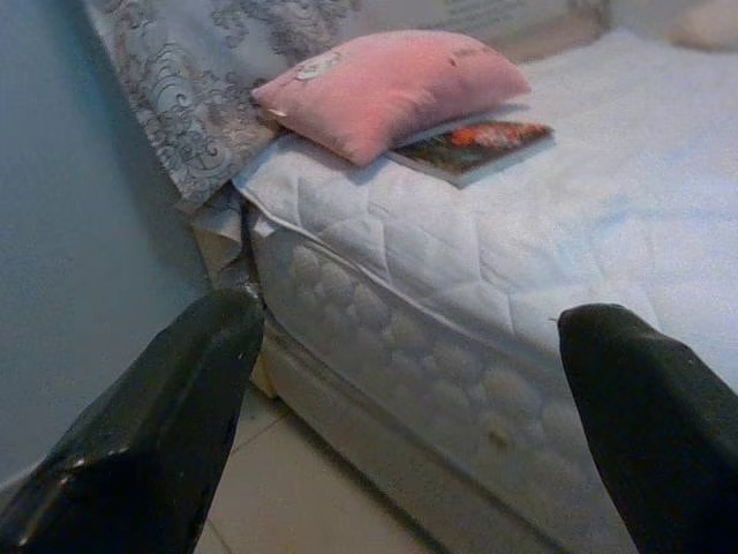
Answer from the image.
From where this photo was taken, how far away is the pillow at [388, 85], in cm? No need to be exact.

approx. 67 cm

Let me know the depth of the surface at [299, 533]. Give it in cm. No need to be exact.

approx. 82 cm

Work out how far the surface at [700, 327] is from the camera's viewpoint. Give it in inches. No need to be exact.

approx. 15 in

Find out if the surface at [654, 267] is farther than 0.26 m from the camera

yes

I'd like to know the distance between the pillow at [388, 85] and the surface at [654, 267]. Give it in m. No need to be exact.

approx. 0.43 m

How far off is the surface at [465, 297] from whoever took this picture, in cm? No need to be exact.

approx. 50 cm

